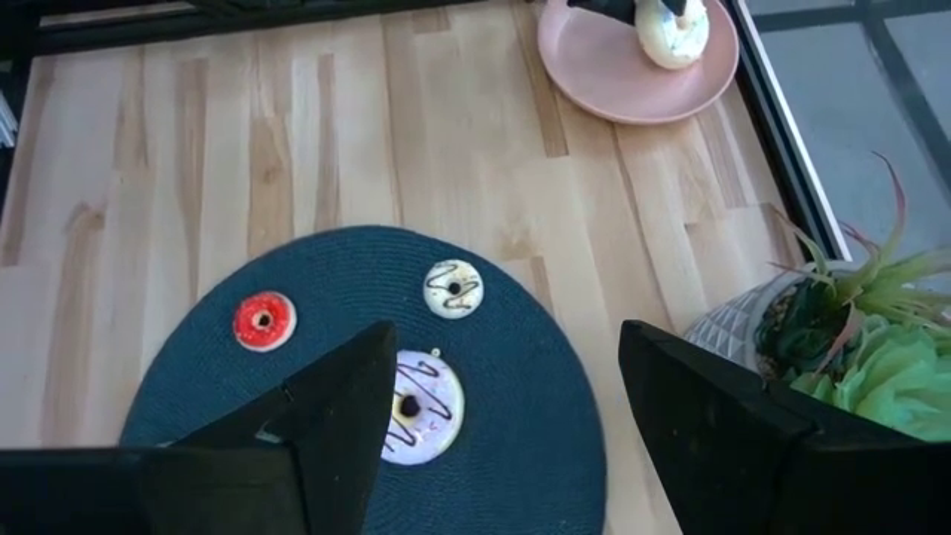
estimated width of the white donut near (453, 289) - 2 inches
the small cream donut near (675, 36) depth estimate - 17 inches
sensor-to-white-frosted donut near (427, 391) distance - 14 inches
